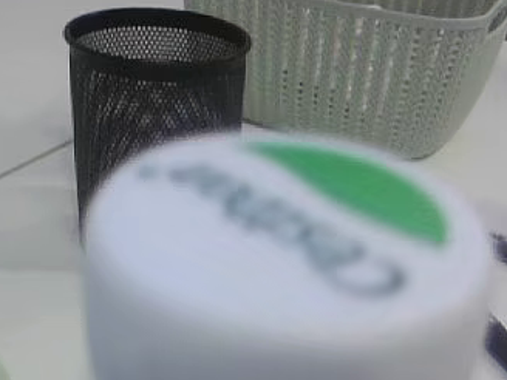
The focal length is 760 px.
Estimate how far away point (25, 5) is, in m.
0.718
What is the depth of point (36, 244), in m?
0.384
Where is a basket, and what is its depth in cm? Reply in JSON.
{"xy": [362, 37], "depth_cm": 45.5}
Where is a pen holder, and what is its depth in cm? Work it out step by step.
Pixel: (153, 91)
Endpoints: (73, 120), (241, 106)
Size in pixels = √((241 − 73)² + (120 − 106)²) = 169 px
Physical size ≈ 7.6 cm
Distance = focal length × physical size / size in pixels = 760 × 7.6 / 169 = 34.2 cm
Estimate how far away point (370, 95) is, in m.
0.475
